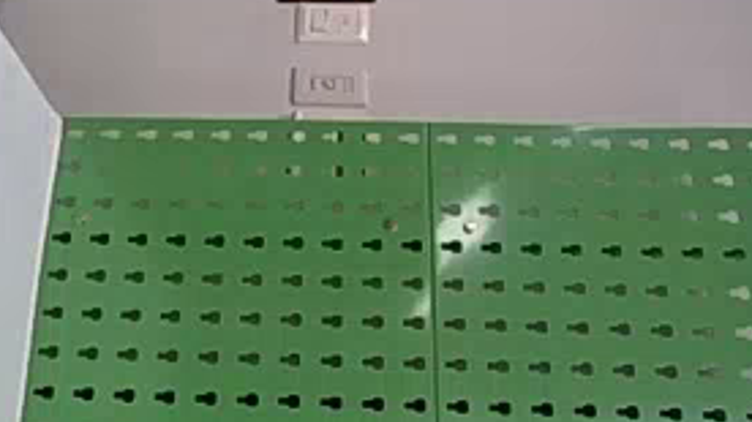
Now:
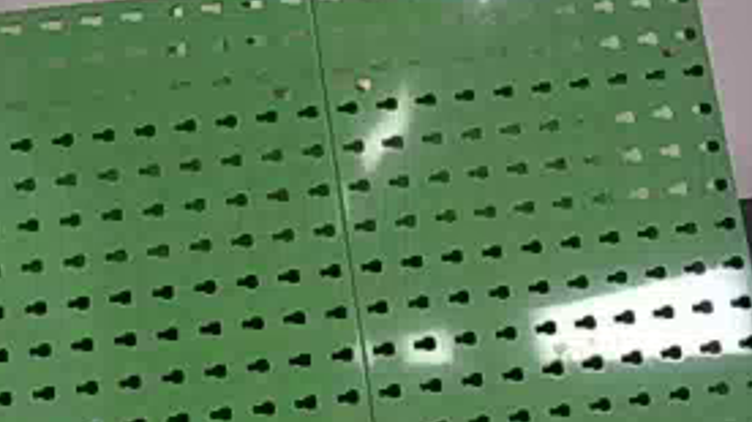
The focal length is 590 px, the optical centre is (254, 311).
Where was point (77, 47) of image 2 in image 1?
[202, 157]
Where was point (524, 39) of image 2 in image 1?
[637, 202]
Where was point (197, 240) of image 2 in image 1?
[287, 354]
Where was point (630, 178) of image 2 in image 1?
[743, 356]
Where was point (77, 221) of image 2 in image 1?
[177, 318]
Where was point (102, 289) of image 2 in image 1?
[189, 387]
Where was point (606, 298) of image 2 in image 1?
out of view
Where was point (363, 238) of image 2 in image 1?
[453, 376]
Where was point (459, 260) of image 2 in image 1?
[548, 413]
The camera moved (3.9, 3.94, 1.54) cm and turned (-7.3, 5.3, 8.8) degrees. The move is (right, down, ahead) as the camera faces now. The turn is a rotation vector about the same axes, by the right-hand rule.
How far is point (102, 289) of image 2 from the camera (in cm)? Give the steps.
Same point in image 1: (189, 387)
Lens distortion: small
With the camera's turn undone = (189, 387) rotated by (7.3, -5.3, -8.8) degrees = (141, 325)
Disparity in x = 141 - 102 = 39 px
Pixels from centre = 141 - 254 = -113 px
Depth = (focal length * move right - pixels from centre * move ahead) / disparity = (590 * 3.9 - (-113) * 1.54) / 39 = (2301 - (-174.02)) / 39 = 2475.02 / 39 = 63.5 cm
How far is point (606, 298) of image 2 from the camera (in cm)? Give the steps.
Same point in image 1: out of view, so can't triangulate
Depth: about 65.5 cm
